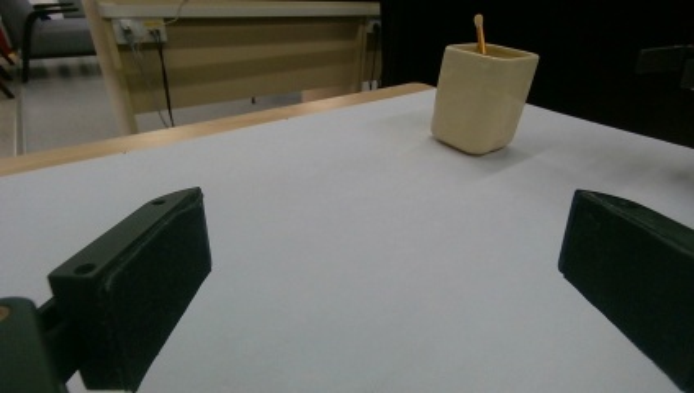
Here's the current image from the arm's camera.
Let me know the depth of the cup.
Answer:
It's 37.9 cm away.
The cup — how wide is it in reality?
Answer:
My estimate is 9.9 cm.
